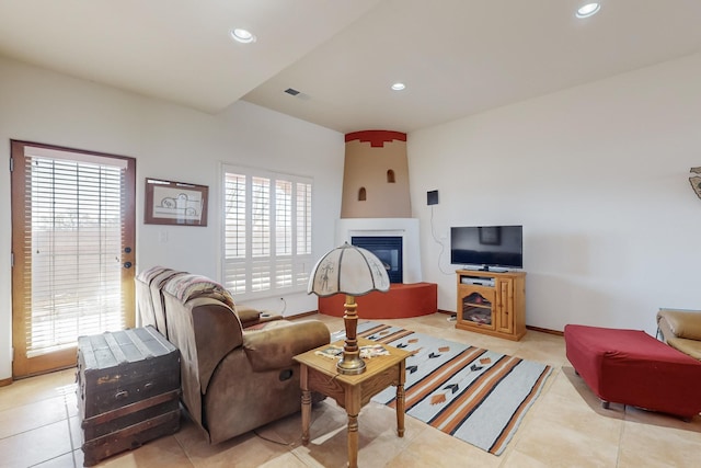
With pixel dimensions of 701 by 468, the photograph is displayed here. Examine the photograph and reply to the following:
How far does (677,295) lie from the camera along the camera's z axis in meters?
2.99

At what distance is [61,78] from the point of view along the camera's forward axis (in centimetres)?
269

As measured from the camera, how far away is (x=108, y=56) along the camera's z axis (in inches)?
95.2

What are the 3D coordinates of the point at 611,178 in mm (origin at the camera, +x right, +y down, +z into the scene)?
(2887, -617, 3348)

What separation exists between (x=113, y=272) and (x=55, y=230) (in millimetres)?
576

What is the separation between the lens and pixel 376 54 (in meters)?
2.85

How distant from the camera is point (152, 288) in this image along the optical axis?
7.22 ft

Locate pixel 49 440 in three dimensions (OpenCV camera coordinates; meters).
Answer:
(-1.80, 1.23, 1.81)

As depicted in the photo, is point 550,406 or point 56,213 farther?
point 56,213

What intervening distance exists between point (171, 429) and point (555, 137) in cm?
468

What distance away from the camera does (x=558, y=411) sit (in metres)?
2.10

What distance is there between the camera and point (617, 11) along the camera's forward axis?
2336 mm

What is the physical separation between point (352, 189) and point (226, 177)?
200 cm

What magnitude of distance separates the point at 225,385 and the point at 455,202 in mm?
3896

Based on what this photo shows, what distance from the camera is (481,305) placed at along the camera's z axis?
151 inches

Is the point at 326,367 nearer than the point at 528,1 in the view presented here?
Yes

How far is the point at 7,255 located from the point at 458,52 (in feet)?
14.0

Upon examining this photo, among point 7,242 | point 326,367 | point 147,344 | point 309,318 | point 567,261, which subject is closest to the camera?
point 326,367

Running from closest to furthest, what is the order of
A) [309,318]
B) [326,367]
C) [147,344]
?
[326,367], [147,344], [309,318]

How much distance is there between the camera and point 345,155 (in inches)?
201

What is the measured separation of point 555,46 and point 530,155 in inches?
54.7

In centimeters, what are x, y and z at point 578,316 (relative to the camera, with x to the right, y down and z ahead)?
(268, 96, 355)

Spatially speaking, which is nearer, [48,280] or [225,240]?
[48,280]
